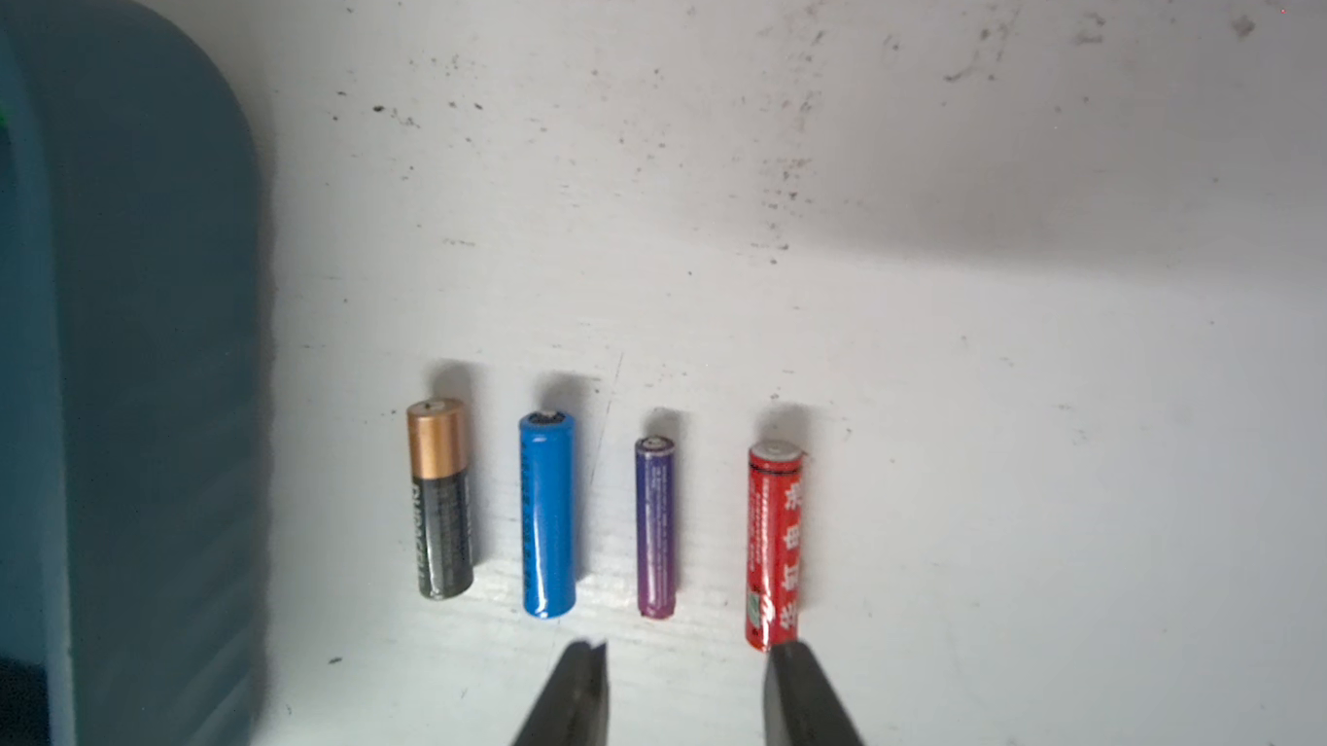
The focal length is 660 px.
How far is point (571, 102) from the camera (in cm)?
15.7
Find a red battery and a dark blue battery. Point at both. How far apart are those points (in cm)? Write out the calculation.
Red battery: pixel (776, 461), depth ≈ 15.4 cm
Dark blue battery: pixel (548, 501), depth ≈ 16.3 cm
Difference in the image plane ≈ 5.6 cm
Depth difference = 16.3 − 15.4 = 0.9 cm
Straight-line distance = √(difference in the image plane² + depth difference²) = √(5.6² + 0.9²) = 5.7 cm
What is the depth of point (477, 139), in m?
0.161
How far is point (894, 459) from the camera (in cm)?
16.2
